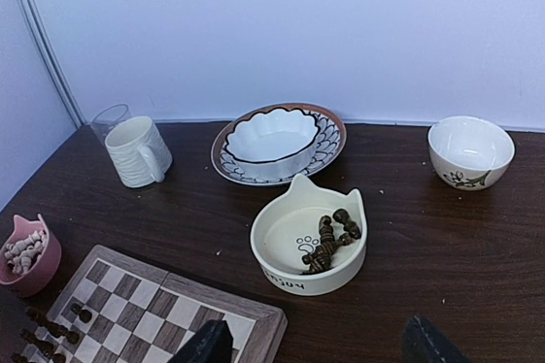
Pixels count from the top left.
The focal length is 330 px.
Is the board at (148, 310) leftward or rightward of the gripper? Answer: left
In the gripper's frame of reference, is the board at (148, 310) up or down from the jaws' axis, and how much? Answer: down: 17.9 cm
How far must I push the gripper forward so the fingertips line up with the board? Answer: 14.7 cm
